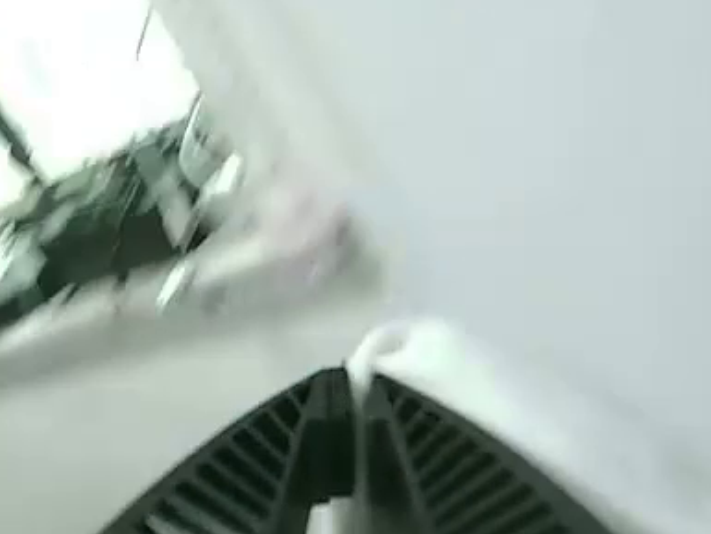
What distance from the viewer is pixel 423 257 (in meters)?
0.54

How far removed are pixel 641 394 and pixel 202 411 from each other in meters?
0.38

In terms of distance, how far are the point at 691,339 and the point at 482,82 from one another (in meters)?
0.19

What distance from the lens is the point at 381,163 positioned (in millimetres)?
518

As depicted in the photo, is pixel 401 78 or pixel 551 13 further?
pixel 401 78

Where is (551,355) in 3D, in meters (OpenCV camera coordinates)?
(0.126, 0.057, 0.533)

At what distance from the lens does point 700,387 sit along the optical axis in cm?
49.3

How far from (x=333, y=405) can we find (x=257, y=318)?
1.701ft

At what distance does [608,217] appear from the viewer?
0.46m

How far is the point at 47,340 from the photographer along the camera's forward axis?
76.6 centimetres

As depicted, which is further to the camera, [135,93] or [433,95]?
[135,93]

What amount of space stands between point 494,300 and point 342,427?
1.370 feet

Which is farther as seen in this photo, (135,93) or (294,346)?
(135,93)

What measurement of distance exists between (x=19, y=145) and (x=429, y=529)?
85.4 cm

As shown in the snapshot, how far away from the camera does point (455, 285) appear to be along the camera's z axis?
1.762 feet

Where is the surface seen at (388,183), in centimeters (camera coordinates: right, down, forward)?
(2.1, -5.2, 51.9)

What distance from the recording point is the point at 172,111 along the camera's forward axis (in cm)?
74.7

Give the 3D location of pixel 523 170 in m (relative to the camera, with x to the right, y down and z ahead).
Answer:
(0.096, -0.055, 0.471)

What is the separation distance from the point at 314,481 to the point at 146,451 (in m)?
0.71

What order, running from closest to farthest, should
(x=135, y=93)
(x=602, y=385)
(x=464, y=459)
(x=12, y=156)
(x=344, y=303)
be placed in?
(x=464, y=459), (x=602, y=385), (x=344, y=303), (x=135, y=93), (x=12, y=156)

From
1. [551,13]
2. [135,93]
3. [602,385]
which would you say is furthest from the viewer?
[135,93]

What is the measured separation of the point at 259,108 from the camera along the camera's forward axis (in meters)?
0.54

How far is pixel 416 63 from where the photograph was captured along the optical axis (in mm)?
475
